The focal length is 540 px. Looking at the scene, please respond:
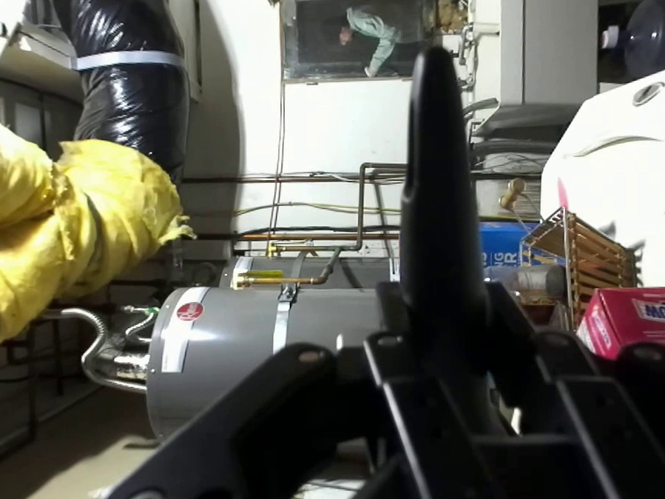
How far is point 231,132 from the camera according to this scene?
2.50 metres

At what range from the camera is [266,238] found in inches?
94.99

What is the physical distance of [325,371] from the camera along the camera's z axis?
0.12 meters

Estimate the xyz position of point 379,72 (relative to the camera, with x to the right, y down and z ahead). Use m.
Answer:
(0.208, -0.786, 2.418)

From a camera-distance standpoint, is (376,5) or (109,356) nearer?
(109,356)

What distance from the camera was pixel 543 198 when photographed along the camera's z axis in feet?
3.75

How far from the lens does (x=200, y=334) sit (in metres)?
1.45

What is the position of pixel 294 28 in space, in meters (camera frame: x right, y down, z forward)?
(-0.170, -1.001, 2.471)

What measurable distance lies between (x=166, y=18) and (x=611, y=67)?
167.4cm

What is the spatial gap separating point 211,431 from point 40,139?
2.41 metres

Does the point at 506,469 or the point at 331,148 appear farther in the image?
the point at 331,148

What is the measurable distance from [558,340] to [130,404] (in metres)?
2.23

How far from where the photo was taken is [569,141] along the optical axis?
42.69 inches

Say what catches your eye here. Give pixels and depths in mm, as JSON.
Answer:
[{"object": "dark handle", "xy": [437, 175], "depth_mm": 137}]

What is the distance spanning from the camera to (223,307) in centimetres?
150.6

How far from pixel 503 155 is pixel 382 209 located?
563mm

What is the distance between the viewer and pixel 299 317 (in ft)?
4.81

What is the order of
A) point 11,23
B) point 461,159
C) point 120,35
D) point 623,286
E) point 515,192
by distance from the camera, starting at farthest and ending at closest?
point 120,35
point 11,23
point 515,192
point 623,286
point 461,159
